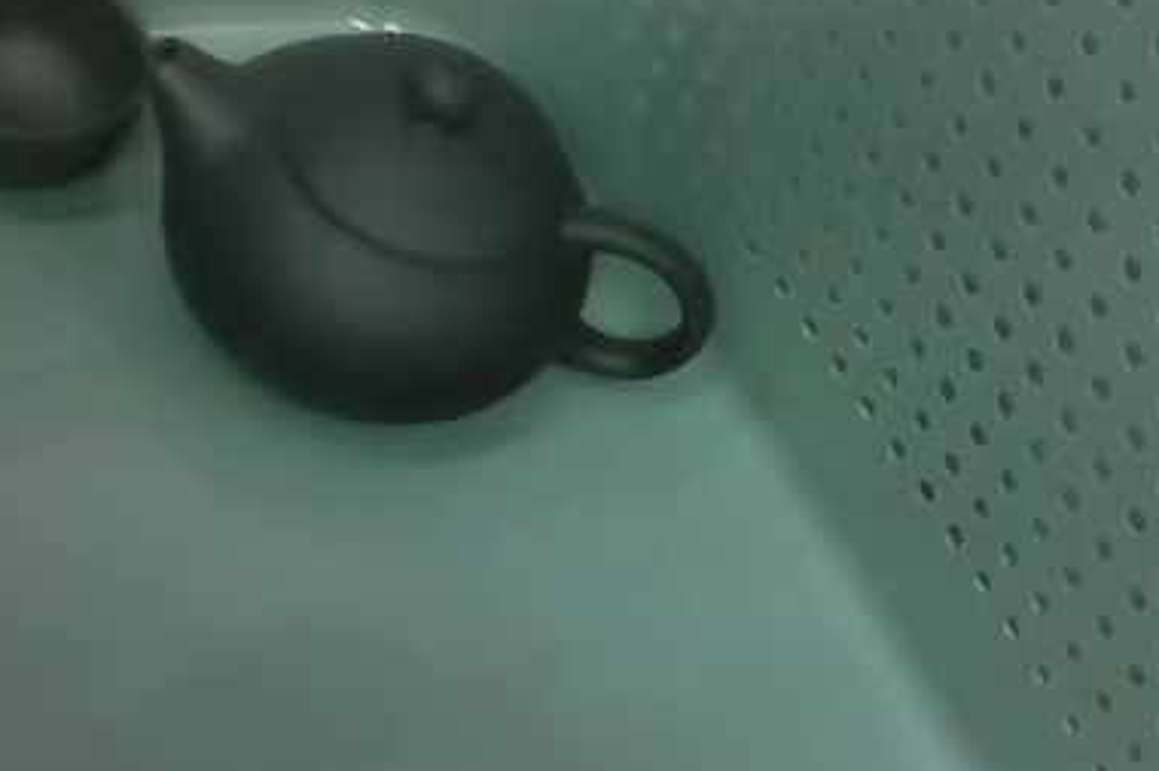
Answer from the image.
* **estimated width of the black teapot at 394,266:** 89 millimeters
